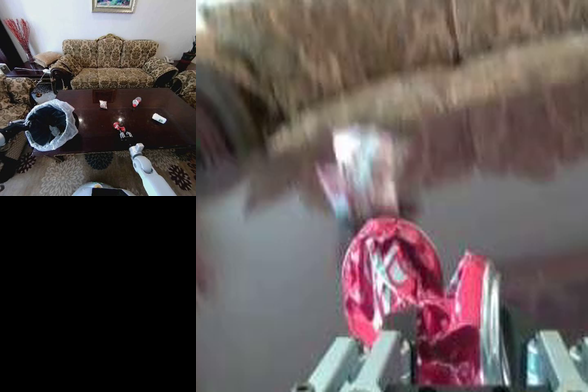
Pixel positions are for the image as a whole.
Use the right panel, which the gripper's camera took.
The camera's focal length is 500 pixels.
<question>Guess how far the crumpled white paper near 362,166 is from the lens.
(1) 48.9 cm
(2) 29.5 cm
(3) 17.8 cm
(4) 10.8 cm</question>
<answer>(1) 48.9 cm</answer>
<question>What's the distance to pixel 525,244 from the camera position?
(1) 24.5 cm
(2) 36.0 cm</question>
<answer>(2) 36.0 cm</answer>
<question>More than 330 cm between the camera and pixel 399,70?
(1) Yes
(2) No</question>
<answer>(2) No</answer>
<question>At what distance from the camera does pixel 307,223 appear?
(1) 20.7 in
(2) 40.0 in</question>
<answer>(1) 20.7 in</answer>
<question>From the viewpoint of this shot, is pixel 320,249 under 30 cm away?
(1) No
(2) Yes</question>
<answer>(1) No</answer>
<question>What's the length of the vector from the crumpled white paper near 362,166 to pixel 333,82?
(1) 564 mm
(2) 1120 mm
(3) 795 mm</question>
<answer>(2) 1120 mm</answer>
